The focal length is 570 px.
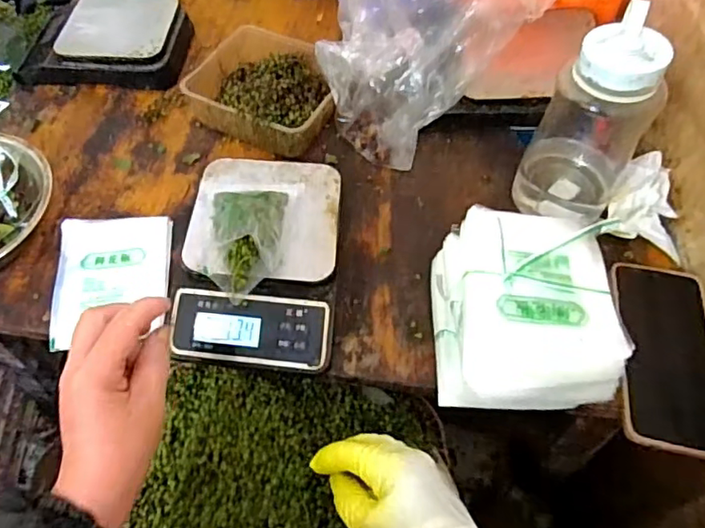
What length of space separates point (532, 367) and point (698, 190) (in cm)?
27.3

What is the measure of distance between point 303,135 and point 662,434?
18.11 inches

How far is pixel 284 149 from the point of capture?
64.4 cm

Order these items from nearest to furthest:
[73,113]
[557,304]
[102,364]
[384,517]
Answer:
[102,364] < [384,517] < [557,304] < [73,113]

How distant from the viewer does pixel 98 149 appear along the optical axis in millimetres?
657

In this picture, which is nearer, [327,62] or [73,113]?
[327,62]

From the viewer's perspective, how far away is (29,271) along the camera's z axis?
0.56m

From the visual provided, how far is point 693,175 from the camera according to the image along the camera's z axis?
1.973 feet

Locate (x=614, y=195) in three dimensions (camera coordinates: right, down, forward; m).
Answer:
(0.259, -0.073, 0.605)

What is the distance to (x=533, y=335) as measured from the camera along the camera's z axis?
1.567ft

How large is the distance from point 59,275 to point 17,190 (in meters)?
0.12

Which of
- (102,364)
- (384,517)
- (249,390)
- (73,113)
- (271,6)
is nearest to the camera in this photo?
(102,364)

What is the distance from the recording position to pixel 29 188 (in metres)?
0.59

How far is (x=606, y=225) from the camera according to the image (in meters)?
0.52

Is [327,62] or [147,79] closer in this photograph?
[327,62]

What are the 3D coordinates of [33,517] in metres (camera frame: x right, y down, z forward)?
(-0.177, 0.139, 0.315)

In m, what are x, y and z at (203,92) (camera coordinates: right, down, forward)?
(-0.188, -0.217, 0.685)

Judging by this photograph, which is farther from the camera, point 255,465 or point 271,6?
point 271,6

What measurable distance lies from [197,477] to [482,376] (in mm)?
264

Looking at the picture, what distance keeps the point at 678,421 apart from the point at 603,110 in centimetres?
29.3

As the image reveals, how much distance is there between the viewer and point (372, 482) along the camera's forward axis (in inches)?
16.95

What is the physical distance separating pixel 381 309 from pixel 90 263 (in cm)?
30.1

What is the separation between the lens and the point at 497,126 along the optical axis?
27.81 inches
